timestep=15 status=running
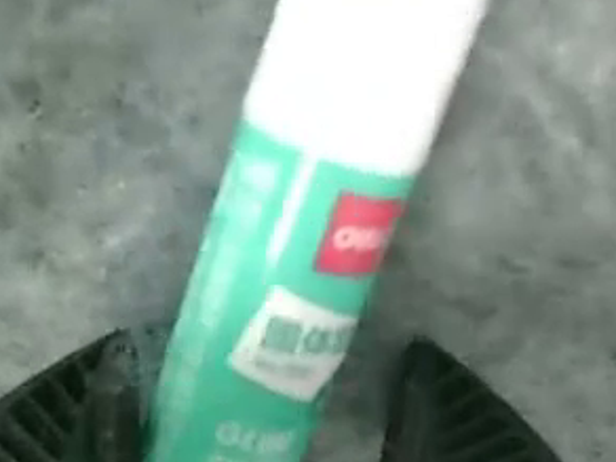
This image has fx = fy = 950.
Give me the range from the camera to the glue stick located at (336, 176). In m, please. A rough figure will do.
0.11 m

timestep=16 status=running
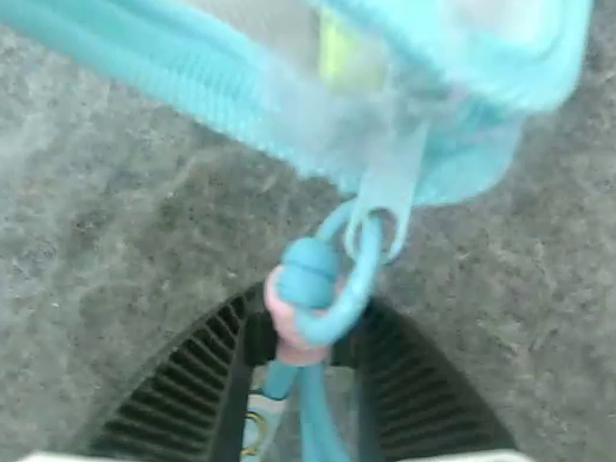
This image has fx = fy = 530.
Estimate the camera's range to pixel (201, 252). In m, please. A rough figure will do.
0.17 m

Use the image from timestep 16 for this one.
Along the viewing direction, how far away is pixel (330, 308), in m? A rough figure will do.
0.12 m

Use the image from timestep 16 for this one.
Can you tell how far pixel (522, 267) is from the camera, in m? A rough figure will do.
0.17 m

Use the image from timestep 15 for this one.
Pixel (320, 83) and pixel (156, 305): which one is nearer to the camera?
pixel (320, 83)

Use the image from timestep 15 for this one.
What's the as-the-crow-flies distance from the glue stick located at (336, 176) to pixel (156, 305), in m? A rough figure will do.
0.04 m

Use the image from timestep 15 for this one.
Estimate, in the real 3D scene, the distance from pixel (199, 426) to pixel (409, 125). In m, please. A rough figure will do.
0.05 m

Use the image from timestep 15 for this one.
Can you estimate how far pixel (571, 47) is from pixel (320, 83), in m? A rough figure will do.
0.04 m

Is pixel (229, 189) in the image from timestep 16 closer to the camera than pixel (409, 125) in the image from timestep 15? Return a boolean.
false

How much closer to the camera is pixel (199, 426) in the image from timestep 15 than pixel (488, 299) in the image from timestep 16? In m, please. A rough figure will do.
0.04 m

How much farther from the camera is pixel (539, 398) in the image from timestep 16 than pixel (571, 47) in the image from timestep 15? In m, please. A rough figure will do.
0.03 m

